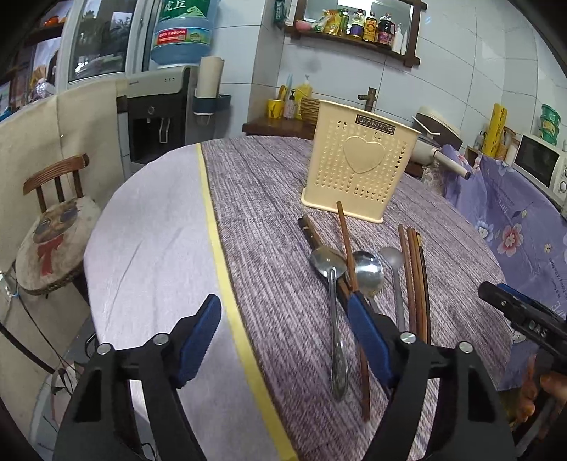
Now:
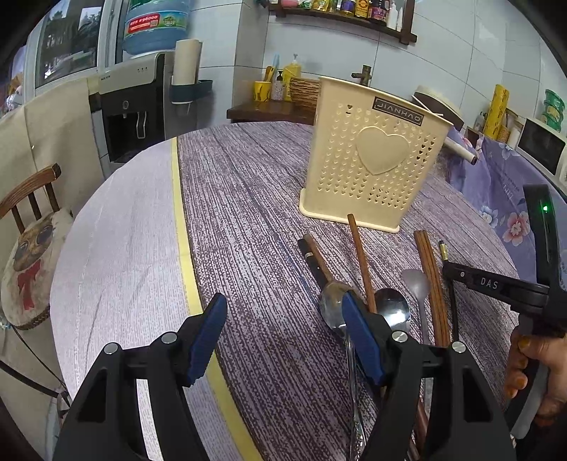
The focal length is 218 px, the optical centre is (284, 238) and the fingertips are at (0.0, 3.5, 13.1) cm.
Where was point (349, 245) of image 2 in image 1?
[338, 227]
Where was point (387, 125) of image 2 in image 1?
[366, 135]
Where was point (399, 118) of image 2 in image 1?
[375, 130]
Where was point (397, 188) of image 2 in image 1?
[378, 184]
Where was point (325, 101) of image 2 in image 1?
[321, 117]
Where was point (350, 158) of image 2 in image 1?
[340, 160]
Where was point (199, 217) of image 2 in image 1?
[223, 200]
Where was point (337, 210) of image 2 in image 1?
[330, 202]
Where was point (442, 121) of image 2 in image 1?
[410, 131]
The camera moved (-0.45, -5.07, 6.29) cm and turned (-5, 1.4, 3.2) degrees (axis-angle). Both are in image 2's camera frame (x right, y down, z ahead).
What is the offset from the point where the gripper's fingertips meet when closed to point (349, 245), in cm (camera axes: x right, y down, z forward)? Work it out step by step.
Same point in image 1: (338, 227)
Lens distortion: small
With the camera's turn undone = (338, 227) rotated by (5, -1.4, -3.2) degrees = (332, 205)
Shift in y = 205 - 245 = -40 px
Pixels from centre = 205 - 238 = -33 px
Depth = (focal length * move down - pixels from centre * move ahead) / shift = (218 * (-5.07) - (-33) * 6.29) / (-40) = (-1105.26 - (-207.57)) / (-40) = -897.69 / (-40) = 22.4 cm
Right of the camera ≈ 6.9 cm
Down from the camera ≈ 0.8 cm
From the fingertips = (right, down, depth) - fingertips = (6.9, 0.8, 22.4) - (0.0, 3.5, 13.1) = (6.9, -2.7, 9.3) cm
Between the fingers? no
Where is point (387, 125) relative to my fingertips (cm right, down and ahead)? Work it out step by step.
Same point in image 1: (366, 135)
Lens distortion: too large to triangulate
Estimated depth ≈ 16.3 cm
Right of the camera ≈ 9.4 cm
Down from the camera ≈ -10.3 cm
From the fingertips = (right, down, depth) - fingertips = (9.4, -10.3, 16.3) - (0.0, 3.5, 13.1) = (9.4, -13.8, 3.2) cm
Between the fingers? no
